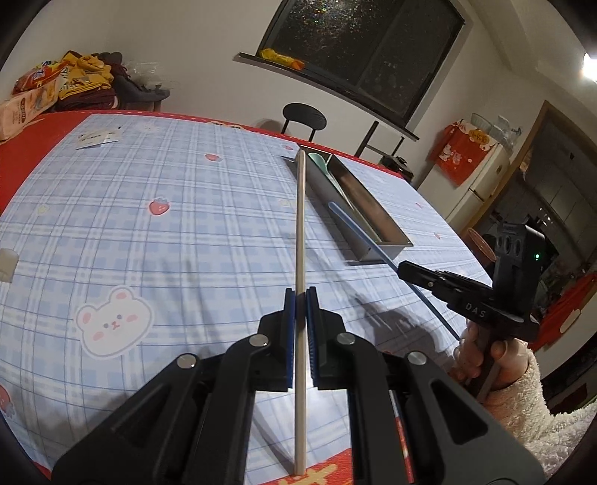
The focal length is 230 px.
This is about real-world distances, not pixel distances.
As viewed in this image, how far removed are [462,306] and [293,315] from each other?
6.53 inches

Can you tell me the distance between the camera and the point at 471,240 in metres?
0.986

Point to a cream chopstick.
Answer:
(300, 231)

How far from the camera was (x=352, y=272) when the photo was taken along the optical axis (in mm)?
281

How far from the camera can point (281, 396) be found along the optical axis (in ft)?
0.462

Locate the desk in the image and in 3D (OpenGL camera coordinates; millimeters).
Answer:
(179, 231), at (-121, 8, -213)

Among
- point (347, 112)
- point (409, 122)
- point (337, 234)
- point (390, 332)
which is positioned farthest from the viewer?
point (409, 122)

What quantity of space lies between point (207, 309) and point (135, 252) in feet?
0.288

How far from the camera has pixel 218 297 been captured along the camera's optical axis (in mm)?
182

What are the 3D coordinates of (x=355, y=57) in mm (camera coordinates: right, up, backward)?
(383, 1227, -1155)

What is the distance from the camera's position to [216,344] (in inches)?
5.97

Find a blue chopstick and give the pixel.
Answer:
(358, 231)

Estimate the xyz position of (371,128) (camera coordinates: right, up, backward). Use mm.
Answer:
(536, 819, -1502)

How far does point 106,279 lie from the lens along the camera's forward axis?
13.9 centimetres

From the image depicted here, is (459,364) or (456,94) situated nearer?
(459,364)

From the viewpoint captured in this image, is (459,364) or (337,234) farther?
(337,234)

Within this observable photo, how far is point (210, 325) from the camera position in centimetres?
16.1

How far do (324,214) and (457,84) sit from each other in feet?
7.094

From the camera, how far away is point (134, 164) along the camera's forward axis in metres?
0.253

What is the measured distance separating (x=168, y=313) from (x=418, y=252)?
42.9cm
